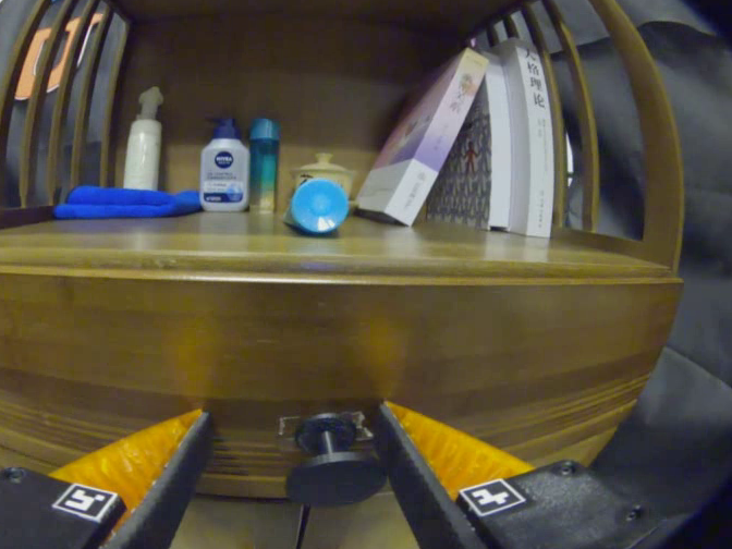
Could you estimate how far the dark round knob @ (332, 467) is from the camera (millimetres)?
Estimated at 102 millimetres.
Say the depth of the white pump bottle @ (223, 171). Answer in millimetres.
376 millimetres from the camera.
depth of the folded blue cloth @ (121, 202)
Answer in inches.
10.5 inches, roughly.
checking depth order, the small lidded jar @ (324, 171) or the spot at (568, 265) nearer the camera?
Going with the spot at (568, 265).
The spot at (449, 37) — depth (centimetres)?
Estimated at 43.7 centimetres.
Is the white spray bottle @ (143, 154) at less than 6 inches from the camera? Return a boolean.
false
